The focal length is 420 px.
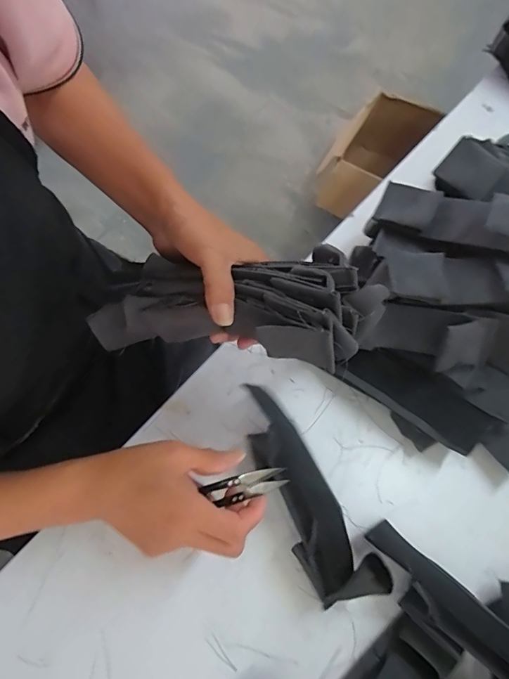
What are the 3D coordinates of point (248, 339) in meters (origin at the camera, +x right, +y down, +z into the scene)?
(-0.005, 0.000, 0.330)

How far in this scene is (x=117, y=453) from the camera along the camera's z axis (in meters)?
0.296

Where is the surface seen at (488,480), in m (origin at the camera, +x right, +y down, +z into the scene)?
(0.226, 0.136, 0.406)

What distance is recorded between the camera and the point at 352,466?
0.406m

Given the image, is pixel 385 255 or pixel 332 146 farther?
pixel 332 146

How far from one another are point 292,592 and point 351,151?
70.57 inches

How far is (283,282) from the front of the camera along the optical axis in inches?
11.19

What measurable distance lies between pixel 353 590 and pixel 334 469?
106mm

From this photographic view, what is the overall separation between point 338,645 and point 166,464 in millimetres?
216

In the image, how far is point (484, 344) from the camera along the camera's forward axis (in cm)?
37.1

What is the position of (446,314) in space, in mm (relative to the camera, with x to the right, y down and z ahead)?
(170, -22, 370)

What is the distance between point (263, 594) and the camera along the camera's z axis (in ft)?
1.192

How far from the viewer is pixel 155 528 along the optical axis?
0.288 m

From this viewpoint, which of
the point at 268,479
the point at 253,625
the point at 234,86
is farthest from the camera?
the point at 234,86

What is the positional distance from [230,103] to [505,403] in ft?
6.688

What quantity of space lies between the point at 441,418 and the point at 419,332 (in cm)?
8.1

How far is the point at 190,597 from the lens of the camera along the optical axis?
0.359 metres

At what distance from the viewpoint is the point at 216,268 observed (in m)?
0.286

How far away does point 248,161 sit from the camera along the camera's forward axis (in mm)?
1777

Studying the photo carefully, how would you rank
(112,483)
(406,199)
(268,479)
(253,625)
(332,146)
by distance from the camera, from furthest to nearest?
(332,146) > (406,199) > (253,625) > (268,479) > (112,483)

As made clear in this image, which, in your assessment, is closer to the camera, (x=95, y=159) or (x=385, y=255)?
(x=95, y=159)

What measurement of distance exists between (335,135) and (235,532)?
1.880 m

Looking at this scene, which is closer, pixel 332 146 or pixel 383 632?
pixel 383 632
